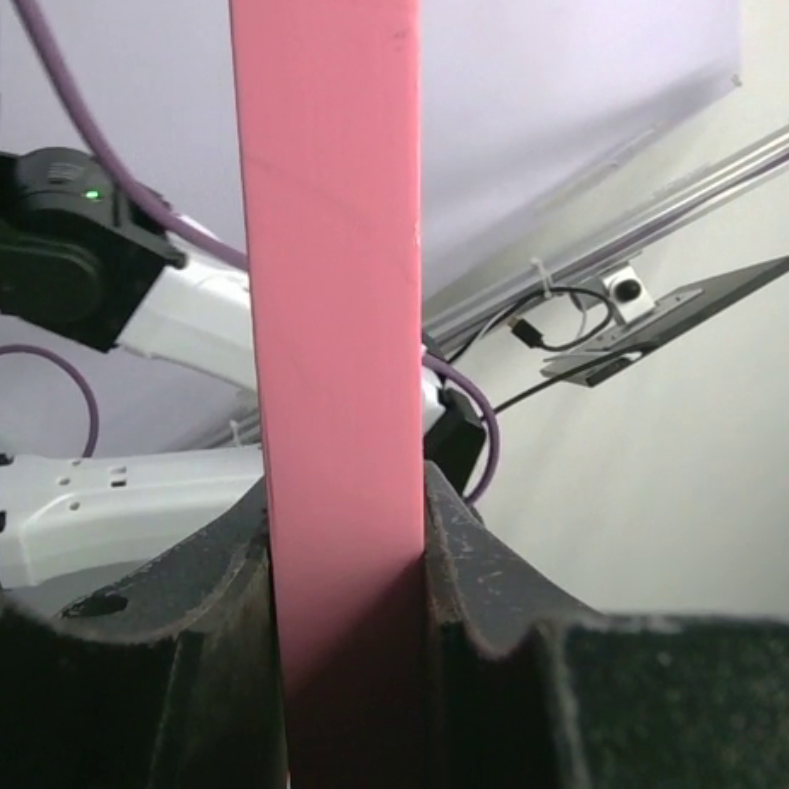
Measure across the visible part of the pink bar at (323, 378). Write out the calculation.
Real span ≈ 2.0 cm
Opposite edges: (259, 379), (419, 378)
Span in the image = √((419 - 259)² + (379 - 378)²) = 160 px
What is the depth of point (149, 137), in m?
0.590
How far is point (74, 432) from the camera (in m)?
0.748
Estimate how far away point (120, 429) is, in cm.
76.1
